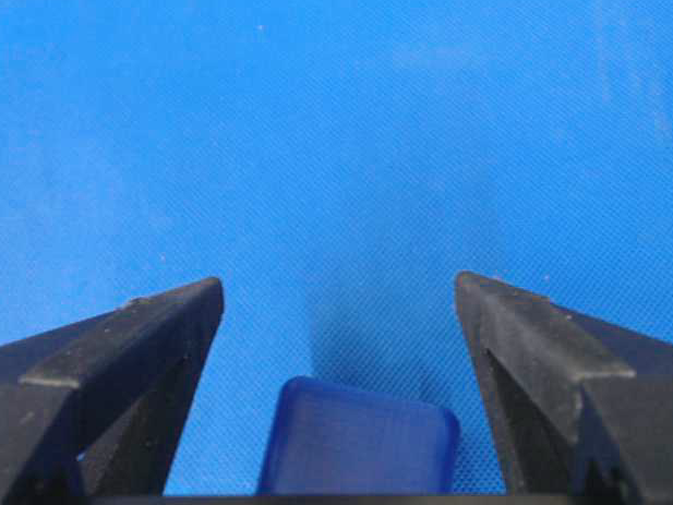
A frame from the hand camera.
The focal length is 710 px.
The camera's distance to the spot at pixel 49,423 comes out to 7.8 centimetres.
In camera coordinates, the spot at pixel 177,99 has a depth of 22.4 centimetres.
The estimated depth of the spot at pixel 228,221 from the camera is 21.0 centimetres.
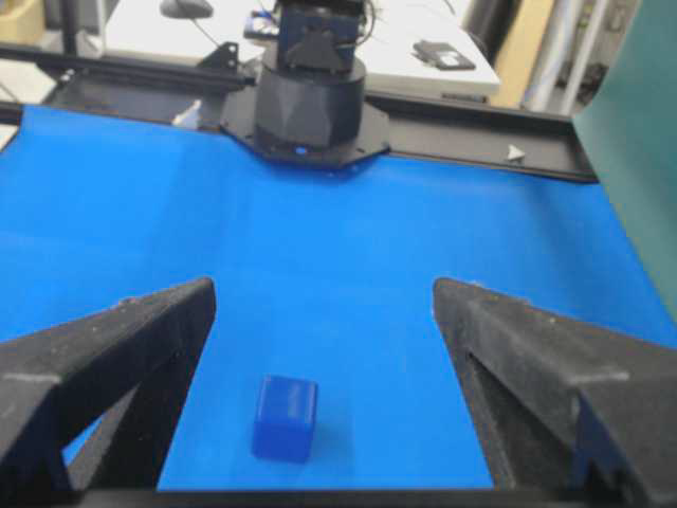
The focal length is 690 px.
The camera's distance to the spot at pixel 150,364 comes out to 11.7 centimetres.
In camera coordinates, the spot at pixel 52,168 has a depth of 67.4 centimetres.
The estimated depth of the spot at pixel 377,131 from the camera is 82.0 centimetres.
